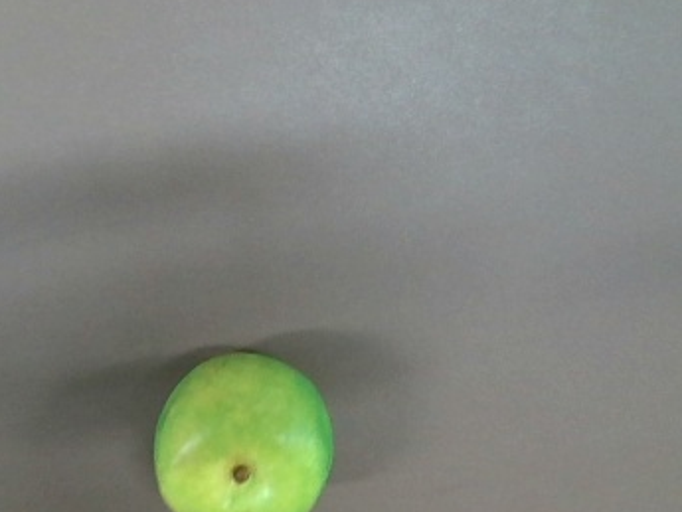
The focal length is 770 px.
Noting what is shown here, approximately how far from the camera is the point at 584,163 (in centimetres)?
36.3

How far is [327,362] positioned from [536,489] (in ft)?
0.415

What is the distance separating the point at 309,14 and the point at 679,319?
22.7cm

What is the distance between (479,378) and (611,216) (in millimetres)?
99

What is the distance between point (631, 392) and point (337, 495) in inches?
6.08

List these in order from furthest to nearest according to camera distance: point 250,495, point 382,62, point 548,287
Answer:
point 548,287 → point 382,62 → point 250,495

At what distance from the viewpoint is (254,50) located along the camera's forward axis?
343 millimetres

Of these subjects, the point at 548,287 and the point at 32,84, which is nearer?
the point at 32,84

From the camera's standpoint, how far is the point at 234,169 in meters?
0.352

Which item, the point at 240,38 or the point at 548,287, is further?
the point at 548,287

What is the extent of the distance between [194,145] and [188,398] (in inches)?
4.52

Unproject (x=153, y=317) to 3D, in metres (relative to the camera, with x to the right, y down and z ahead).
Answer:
(-0.091, 0.030, 0.363)

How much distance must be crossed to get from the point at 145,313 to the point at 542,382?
197mm

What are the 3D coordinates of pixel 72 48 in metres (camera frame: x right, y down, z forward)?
(-0.121, -0.093, 0.337)

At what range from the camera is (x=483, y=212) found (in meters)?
0.365

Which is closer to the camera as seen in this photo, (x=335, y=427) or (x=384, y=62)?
(x=384, y=62)

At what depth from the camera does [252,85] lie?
1.135 feet

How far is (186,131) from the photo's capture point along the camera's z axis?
34.8cm

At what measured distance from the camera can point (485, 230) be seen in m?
0.366

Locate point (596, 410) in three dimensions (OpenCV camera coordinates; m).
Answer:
(0.125, 0.076, 0.387)

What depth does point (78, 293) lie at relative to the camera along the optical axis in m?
0.358

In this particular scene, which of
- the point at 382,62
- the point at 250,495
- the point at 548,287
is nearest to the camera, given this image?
the point at 250,495

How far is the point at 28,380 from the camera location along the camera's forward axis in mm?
364
